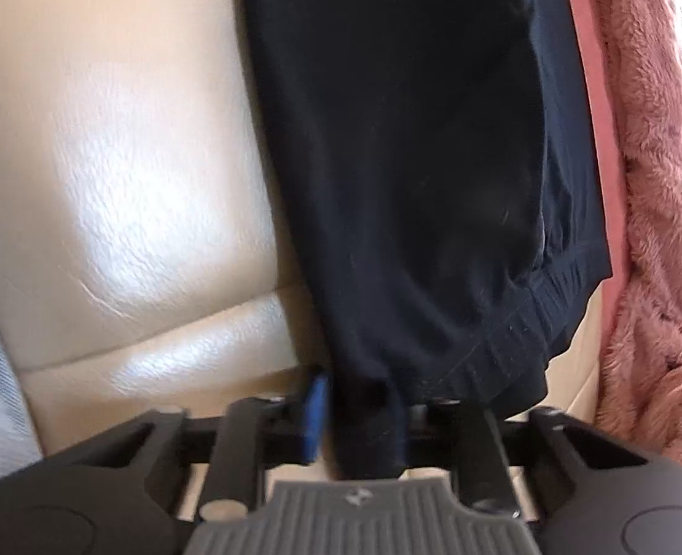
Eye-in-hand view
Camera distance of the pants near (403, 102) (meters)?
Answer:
0.188
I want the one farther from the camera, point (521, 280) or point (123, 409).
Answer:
point (521, 280)
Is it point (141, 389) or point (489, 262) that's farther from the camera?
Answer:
point (489, 262)
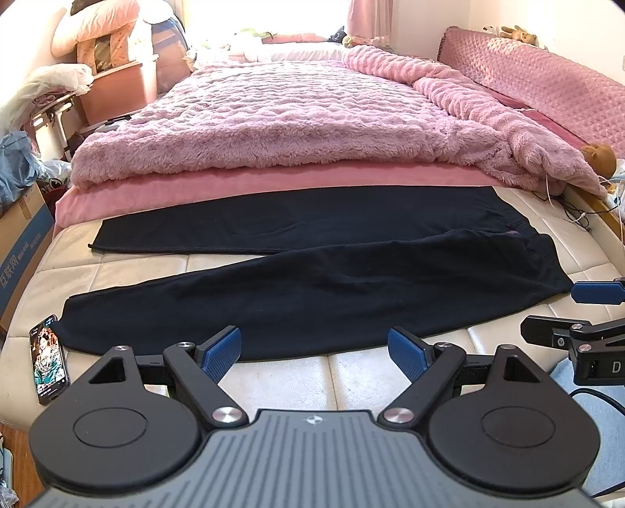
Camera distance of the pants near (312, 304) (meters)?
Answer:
0.356
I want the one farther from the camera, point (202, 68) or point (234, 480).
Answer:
point (202, 68)
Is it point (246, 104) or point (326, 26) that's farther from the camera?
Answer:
point (326, 26)
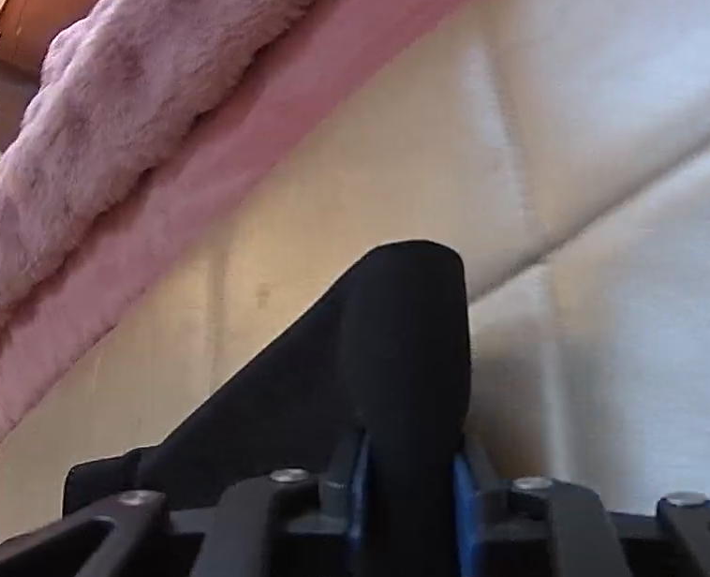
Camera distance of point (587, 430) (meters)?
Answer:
0.169
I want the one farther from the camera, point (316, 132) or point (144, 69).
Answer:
point (144, 69)
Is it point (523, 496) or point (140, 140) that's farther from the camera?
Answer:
point (140, 140)
